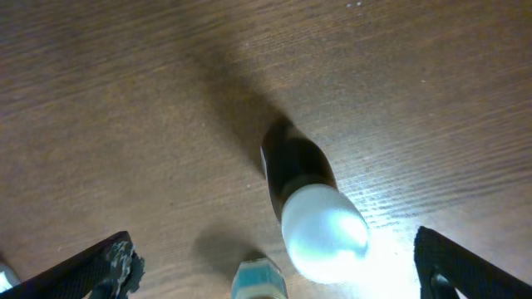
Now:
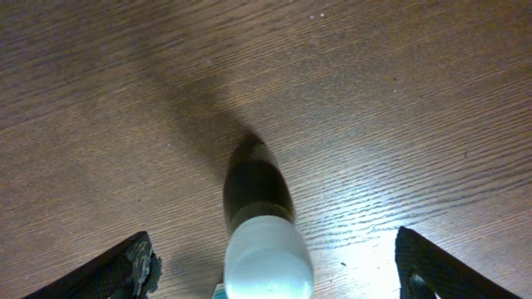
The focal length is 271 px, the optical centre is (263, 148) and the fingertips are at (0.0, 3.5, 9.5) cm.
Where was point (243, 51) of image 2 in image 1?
[280, 35]
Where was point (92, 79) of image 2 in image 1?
[133, 57]
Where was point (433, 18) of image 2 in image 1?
[465, 11]
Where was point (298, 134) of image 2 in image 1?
[328, 120]
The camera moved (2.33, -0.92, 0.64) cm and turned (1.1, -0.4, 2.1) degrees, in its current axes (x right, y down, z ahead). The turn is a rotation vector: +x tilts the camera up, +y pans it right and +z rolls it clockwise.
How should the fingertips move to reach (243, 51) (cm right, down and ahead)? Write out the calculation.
Same point in image 1: (280, 35)
Lens distortion: small
With the camera's turn undone = (280, 35) rotated by (-1.1, 0.4, -2.1) degrees = (278, 40)
Shift in x = 278 - 243 = 35 px
Pixels from centre = 278 - 263 = 15 px
Depth = (focal length × move right - pixels from centre × move ahead) / shift = (271 × 2.33 - 15 × 0.64) / 35 = (631.43 - 9.6) / 35 = 621.83 / 35 = 17.8 cm
Right of the camera = (x - centre x) × depth / focal length = (243 - 263) × 17.8 / 271 = -1.3 cm
Down from the camera = (y - centre y) × depth / focal length = (51 - 148) × 17.8 / 271 = -6.4 cm
From the fingertips = (right, down, depth) - fingertips = (-1.3, -6.4, 17.8) - (0.0, 3.5, 9.5) = (-1.3, -9.9, 8.3) cm
Between the fingers? no
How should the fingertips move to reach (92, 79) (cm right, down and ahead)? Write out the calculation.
Same point in image 1: (133, 57)
Lens distortion: small
With the camera's turn undone = (133, 57) rotated by (-1.1, 0.4, -2.1) degrees = (133, 68)
Shift in x = 133 - 92 = 41 px
Pixels from centre = 133 - 263 = -130 px
Depth = (focal length × move right - pixels from centre × move ahead) / shift = (271 × 2.33 - (-130) × 0.64) / 41 = (631.43 - (-83.2)) / 41 = 714.63 / 41 = 17.4 cm
Right of the camera = (x - centre x) × depth / focal length = (92 - 263) × 17.4 / 271 = -11.0 cm
Down from the camera = (y - centre y) × depth / focal length = (79 - 148) × 17.4 / 271 = -4.4 cm
From the fingertips = (right, down, depth) - fingertips = (-11.0, -4.4, 17.4) - (0.0, 3.5, 9.5) = (-11.0, -7.9, 7.9) cm
Between the fingers? no
